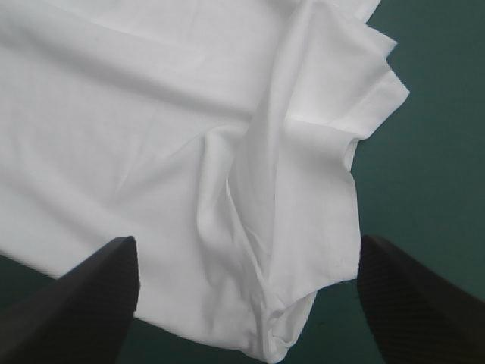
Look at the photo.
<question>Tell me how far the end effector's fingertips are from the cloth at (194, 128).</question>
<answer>17.3 centimeters.</answer>
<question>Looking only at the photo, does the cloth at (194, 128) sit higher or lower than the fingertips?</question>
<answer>Higher.</answer>
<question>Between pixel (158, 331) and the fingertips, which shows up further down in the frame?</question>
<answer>Pixel (158, 331).</answer>
